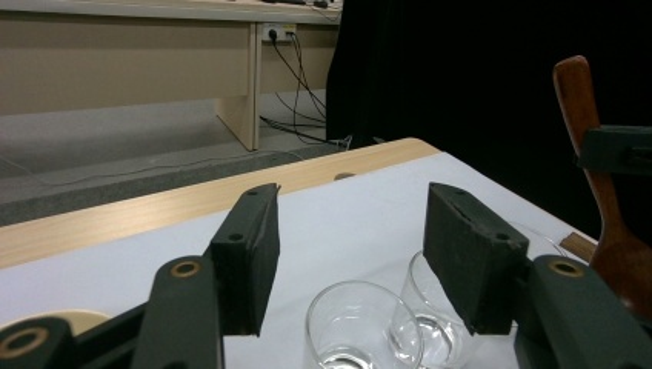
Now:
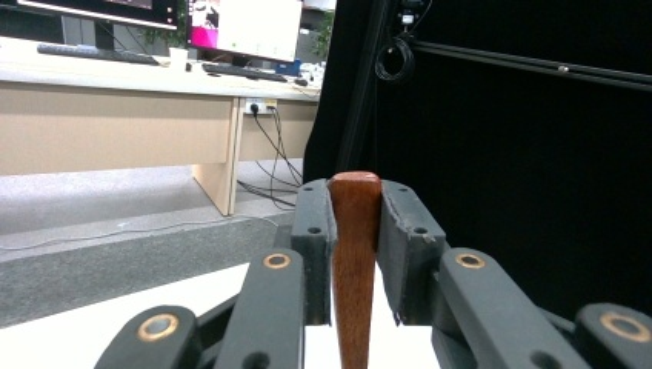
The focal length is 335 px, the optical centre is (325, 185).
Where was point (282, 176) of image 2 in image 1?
[305, 111]
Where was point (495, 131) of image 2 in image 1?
[537, 40]
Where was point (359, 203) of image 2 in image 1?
moved
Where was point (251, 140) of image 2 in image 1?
[271, 70]
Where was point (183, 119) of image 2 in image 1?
[201, 49]
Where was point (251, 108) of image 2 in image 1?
[269, 34]
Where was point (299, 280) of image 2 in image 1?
on the gripper
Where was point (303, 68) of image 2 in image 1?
out of view
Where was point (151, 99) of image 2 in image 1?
[166, 27]
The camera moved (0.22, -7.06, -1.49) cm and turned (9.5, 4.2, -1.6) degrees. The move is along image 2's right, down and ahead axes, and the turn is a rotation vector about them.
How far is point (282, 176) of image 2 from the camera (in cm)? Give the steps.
Match in image 1: (305, 111)
Lens distortion: small
Corrected for the turn = (305, 111) rotated by (-9.5, -4.2, 1.6) degrees = (282, 167)
Parallax in y = 167 - 176 = -9 px, too small to triangulate
Depth ~ 245.6 cm
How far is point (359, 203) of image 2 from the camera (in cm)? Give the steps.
Match in image 1: it moved, so can't triangulate
Depth ~ 9.6 cm
